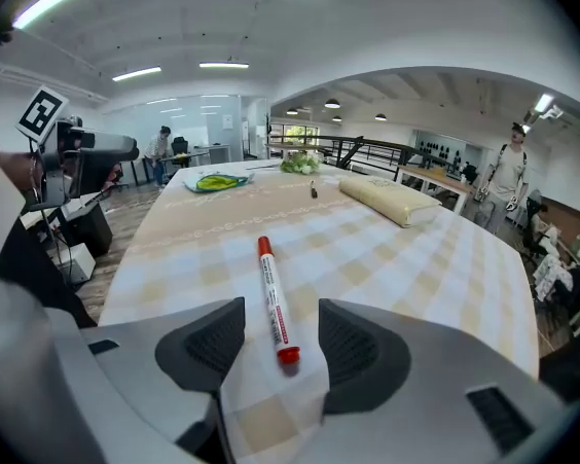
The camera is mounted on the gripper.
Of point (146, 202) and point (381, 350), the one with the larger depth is point (146, 202).
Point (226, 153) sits 14.0 feet from the camera.
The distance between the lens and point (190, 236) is 0.7 feet.
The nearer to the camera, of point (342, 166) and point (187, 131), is point (342, 166).
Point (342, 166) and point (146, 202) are 12.2 feet apart.
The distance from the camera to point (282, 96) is 12.5 feet.
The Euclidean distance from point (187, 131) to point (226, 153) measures 4.6 feet.
